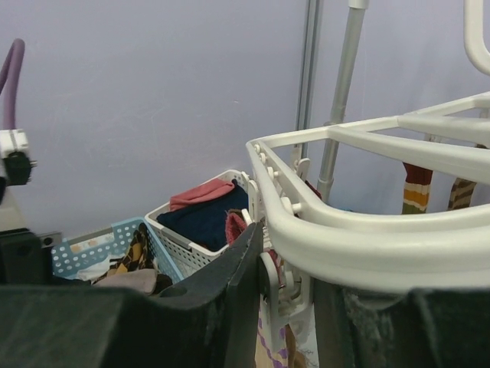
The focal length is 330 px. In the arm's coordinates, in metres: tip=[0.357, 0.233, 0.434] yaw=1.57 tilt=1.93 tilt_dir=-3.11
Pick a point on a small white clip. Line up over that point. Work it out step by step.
Small white clip: at (277, 283)
Going straight down, the gripper lands at: (287, 228)
Error right in the image ≈ -0.003 m
Error up in the image ≈ -0.031 m
Image right, in the arm's axes = (cos(yaw), sin(yaw)) = (cos(1.57), sin(1.57)) = (0.001, 1.000)
Image up, in the arm's axes = (-sin(yaw), cos(yaw)) = (-1.000, 0.001)
Move = error right × image right + error up × image up = -0.003 × (0.001, 1.000) + (-0.031) × (-1.000, 0.001) = (0.031, -0.003) m
Target = tip + move = (0.357, 0.233) + (0.031, -0.003) = (0.388, 0.230) m
Distance to move = √(0.031² + (-0.003)²) = 0.031 m
Lined up to begin with (within 0.02 m)? 0.031 ≥ 0.02, so no
